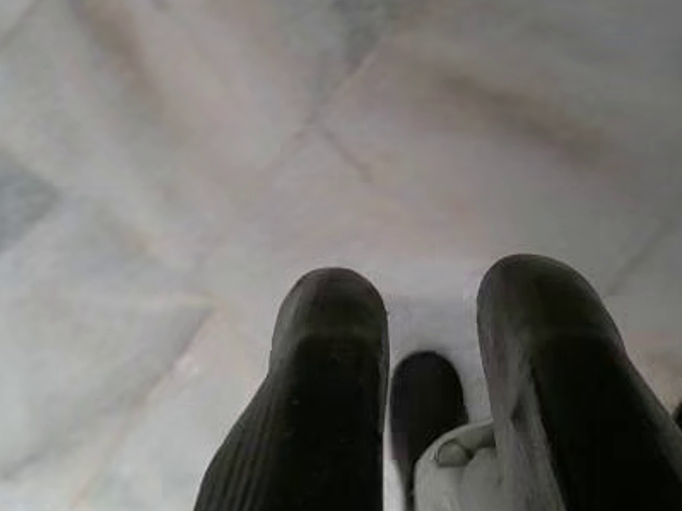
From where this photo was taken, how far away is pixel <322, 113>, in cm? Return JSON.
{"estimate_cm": 65.3}
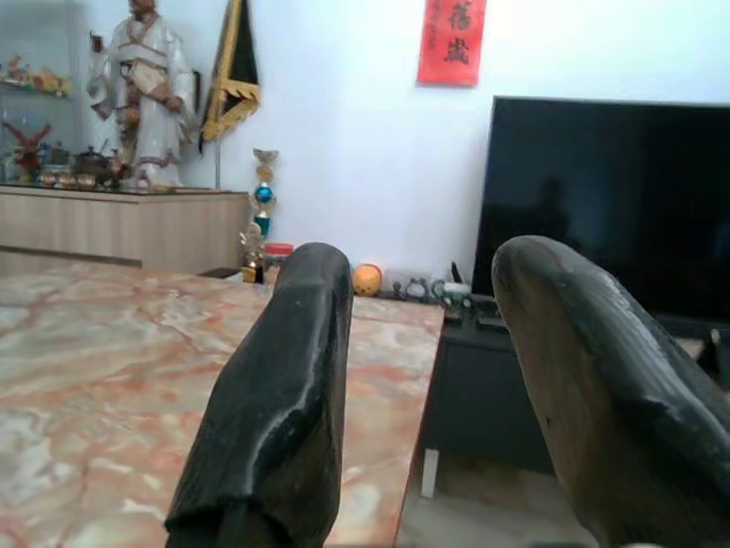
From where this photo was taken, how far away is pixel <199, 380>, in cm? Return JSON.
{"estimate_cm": 52.0}
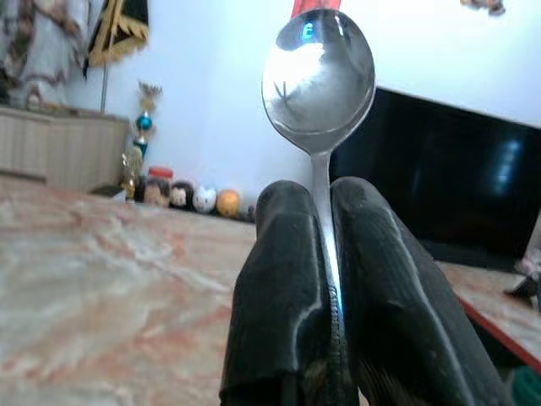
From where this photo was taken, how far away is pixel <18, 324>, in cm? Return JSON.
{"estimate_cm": 35.0}
